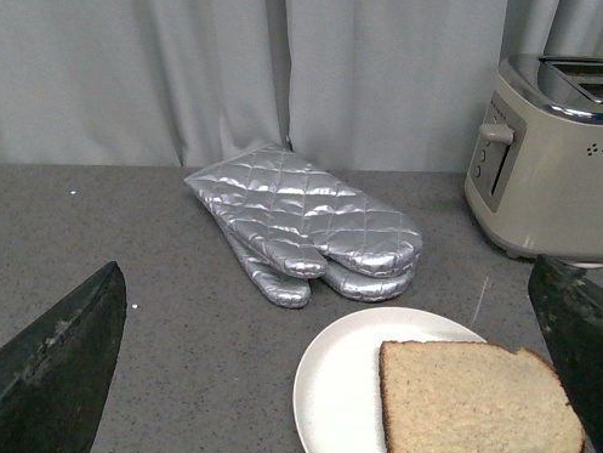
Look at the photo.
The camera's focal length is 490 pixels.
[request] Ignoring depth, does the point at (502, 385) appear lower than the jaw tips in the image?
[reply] yes
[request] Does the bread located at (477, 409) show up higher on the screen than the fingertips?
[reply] no
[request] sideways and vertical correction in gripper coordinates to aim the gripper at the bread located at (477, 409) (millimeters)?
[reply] 142mm right; 262mm down
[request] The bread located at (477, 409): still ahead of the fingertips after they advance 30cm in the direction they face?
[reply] no
